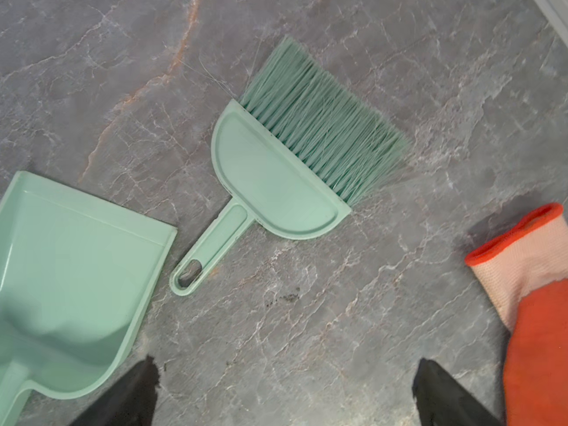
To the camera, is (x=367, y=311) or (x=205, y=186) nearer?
(x=367, y=311)

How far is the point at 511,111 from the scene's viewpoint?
0.704 feet

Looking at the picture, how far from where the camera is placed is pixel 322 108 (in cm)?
22.1

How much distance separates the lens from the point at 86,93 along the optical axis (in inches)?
9.96

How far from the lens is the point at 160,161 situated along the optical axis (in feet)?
0.793

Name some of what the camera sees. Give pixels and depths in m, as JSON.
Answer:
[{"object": "mint dustpan", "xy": [60, 283], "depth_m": 0.242}, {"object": "mint brush", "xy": [279, 183], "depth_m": 0.225}]

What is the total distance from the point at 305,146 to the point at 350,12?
0.109m

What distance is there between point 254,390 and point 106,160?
208 mm

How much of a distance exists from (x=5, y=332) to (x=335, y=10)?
14.05 inches

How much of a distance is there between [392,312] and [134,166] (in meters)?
0.228

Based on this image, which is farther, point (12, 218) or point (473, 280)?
point (12, 218)

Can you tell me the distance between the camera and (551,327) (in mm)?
185

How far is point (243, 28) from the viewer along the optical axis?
0.794 ft

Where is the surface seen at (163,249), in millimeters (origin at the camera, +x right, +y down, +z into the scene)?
(-94, 27, 233)

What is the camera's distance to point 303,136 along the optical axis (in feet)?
0.737

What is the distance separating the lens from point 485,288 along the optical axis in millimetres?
208

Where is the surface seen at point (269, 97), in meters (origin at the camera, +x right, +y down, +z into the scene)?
(-0.011, -0.083, 0.228)
